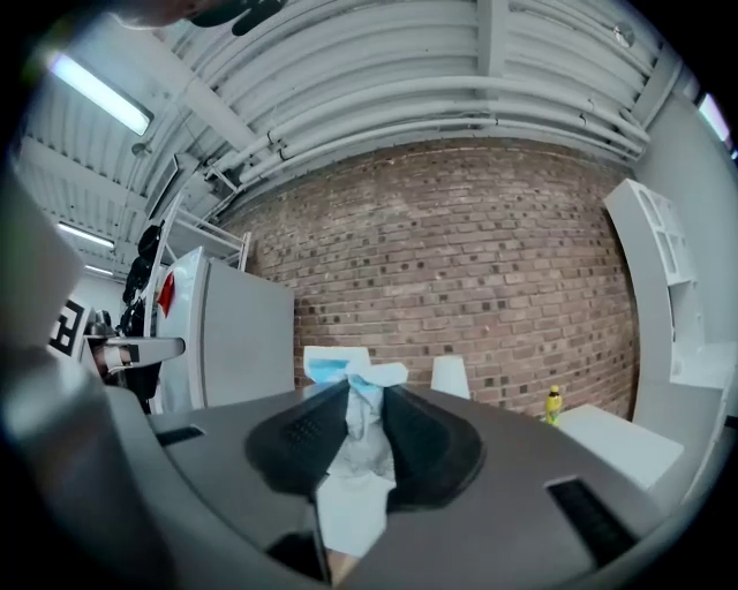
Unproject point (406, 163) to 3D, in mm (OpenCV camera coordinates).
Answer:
(249, -928, 1032)

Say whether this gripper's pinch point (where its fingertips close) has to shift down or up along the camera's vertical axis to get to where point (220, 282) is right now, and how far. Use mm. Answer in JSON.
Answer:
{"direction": "up", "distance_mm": 101}

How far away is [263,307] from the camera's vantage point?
28.91 inches

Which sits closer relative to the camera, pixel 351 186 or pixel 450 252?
pixel 450 252

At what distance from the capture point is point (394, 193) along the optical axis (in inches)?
39.39

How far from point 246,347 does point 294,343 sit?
0.384m

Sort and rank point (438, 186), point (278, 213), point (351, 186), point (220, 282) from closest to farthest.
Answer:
1. point (220, 282)
2. point (438, 186)
3. point (351, 186)
4. point (278, 213)

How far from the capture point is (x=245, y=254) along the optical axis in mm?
1137

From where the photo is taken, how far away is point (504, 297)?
0.737 metres

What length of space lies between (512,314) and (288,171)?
2018 mm

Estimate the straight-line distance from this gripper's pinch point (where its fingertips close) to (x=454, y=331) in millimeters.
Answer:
791

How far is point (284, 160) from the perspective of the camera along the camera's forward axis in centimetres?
107.4

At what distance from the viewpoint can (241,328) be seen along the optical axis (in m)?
0.607

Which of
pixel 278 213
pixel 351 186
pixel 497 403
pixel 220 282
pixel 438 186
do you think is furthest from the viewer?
pixel 278 213

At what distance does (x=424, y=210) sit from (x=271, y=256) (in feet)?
3.588

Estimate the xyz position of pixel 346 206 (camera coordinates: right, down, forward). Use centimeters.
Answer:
(-16.0, -58.9, 107.3)

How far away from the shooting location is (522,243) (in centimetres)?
74.9

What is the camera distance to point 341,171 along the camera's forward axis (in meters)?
1.163

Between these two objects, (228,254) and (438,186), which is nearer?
(438,186)

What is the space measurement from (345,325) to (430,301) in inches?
18.12

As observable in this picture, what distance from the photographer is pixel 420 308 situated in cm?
83.7

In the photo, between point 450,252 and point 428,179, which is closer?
point 450,252

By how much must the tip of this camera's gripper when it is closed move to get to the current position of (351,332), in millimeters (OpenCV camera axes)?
(-97, 141, 800)

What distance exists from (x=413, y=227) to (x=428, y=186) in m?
0.326

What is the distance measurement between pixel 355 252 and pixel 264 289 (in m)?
0.525

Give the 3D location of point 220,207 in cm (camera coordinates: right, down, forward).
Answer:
(-158.1, -92.8, 138.6)

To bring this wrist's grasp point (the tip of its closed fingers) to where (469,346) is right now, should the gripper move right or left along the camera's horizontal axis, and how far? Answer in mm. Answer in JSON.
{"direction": "right", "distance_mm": 476}
